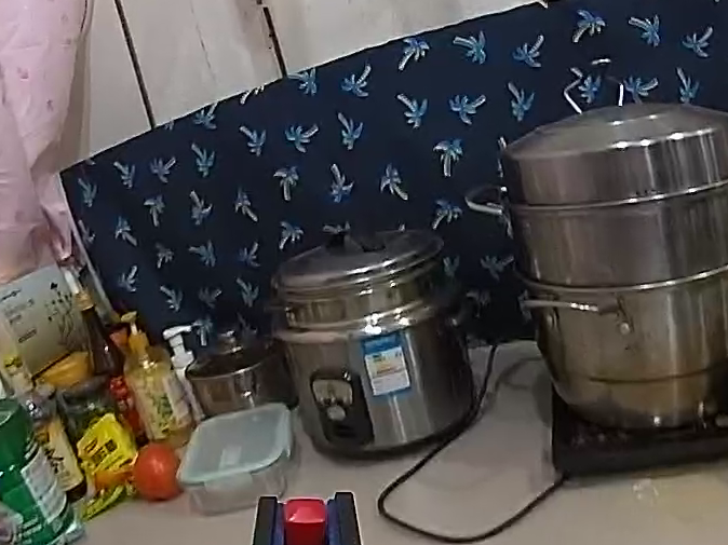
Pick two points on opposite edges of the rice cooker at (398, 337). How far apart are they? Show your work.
Real span ≈ 22.7 cm
Endpoints: (287, 353), (460, 329)
Span in pixels = √((460 − 287)² + (353 − 329)²) = 175 px
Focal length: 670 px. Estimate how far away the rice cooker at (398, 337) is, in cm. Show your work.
Depth = focal length × real span / span in pixels = 670 × 22.7 / 175 = 86.9 cm
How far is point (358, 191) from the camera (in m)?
1.045
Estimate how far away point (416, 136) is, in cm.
97.7
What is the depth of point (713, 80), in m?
0.796
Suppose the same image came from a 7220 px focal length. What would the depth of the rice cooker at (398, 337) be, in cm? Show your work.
Depth = focal length × real span / span in pixels = 7220 × 22.7 / 175 = 936.5 cm
